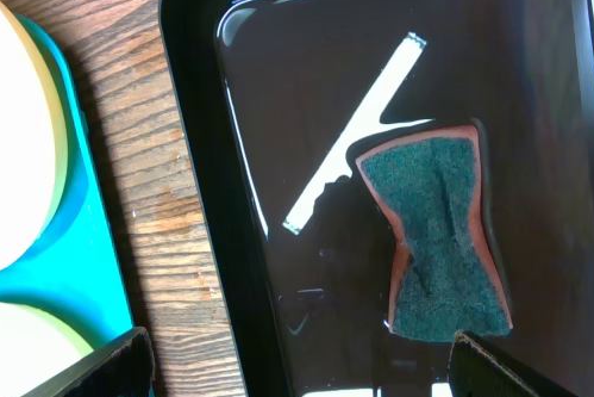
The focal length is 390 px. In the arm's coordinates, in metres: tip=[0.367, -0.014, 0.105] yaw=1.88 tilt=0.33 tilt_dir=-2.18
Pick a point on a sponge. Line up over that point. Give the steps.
Sponge: pixel (419, 169)
Spot straight below the gripper: (343, 241)
Error right in the image ≈ 0.034 m
Error up in the image ≈ 0.040 m
Image right, in the arm's axes = (cos(yaw), sin(yaw)) = (cos(1.88), sin(1.88)) = (-0.304, 0.953)
Image up, in the arm's axes = (-sin(yaw), cos(yaw)) = (-0.953, -0.304)
Move = error right × image right + error up × image up = 0.034 × (-0.304, 0.953) + 0.040 × (-0.953, -0.304) = (-0.048, 0.020) m
Goal = tip + move = (0.367, -0.014) + (-0.048, 0.020) = (0.319, 0.006) m
Distance to move = √((-0.048)² + 0.020²) = 0.052 m
Already lined up (within 0.02 m)? 0.052 ≥ 0.02, so no
